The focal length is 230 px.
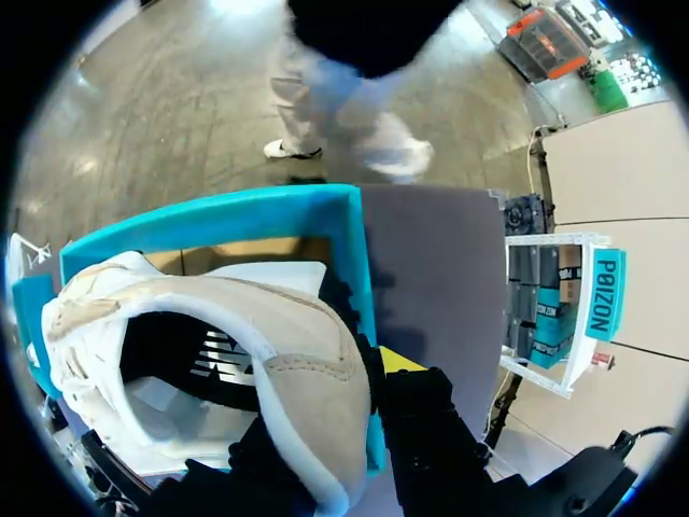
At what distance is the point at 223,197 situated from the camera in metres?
0.133

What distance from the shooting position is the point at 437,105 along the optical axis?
3.859ft

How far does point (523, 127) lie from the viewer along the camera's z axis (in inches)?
56.16

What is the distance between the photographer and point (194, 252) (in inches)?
9.56

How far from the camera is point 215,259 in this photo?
0.824 ft

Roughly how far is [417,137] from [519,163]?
3.333ft

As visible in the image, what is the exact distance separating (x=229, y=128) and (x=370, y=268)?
3.772 feet

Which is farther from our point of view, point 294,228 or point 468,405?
point 468,405

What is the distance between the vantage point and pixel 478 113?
1.270 metres

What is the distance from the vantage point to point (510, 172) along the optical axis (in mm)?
1353

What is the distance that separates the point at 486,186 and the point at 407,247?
1334 millimetres

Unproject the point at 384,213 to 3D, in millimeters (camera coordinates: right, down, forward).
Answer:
(35, -71, 309)

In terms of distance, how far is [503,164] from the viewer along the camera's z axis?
133.0 centimetres

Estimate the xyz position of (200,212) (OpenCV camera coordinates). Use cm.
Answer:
(-11.8, -3.9, 13.5)

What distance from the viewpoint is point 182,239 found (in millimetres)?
195

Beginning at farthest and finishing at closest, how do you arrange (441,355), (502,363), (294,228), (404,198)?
(502,363), (441,355), (404,198), (294,228)

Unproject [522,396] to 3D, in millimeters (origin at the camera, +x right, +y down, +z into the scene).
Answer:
(1338, 1083, 1260)

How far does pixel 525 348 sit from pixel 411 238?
1.259 m

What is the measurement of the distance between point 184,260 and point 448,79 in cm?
194.1

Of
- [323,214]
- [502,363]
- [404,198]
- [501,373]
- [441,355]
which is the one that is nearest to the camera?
[323,214]

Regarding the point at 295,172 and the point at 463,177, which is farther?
the point at 463,177

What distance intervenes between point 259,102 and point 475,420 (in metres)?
1.565

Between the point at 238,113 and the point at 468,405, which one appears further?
the point at 238,113
